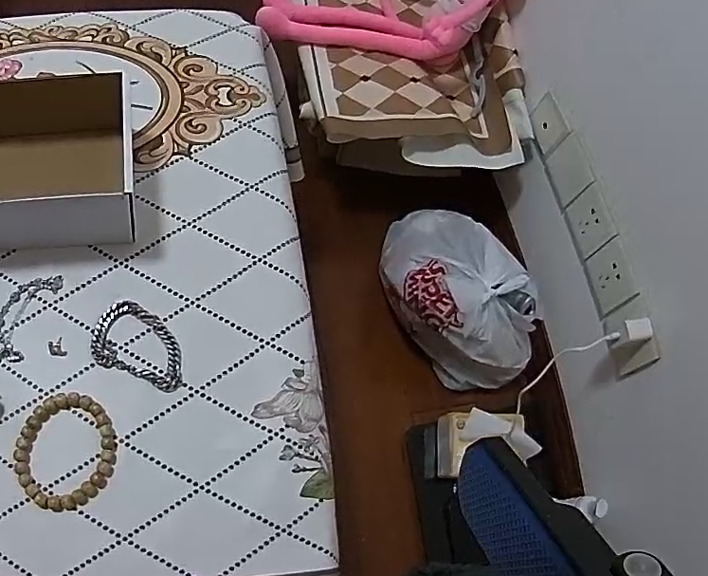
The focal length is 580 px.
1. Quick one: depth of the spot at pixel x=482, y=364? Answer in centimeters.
87 centimeters
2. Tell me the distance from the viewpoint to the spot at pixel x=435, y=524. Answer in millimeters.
821 millimeters
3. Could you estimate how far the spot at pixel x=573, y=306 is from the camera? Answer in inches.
35 inches
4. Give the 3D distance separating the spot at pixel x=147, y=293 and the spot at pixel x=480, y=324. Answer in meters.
0.53 meters
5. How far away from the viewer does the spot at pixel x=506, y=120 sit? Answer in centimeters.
92 centimeters
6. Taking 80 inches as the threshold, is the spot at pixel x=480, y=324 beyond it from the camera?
nope
